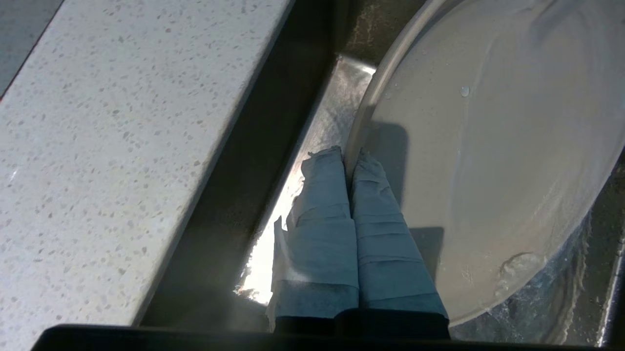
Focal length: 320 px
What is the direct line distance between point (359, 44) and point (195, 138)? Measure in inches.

Around 12.4 in

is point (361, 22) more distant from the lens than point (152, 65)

Yes

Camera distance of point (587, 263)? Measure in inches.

Around 16.7 in

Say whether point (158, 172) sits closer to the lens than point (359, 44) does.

Yes

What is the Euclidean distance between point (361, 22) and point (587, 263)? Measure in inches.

Around 17.6 in

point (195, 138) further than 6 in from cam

Yes

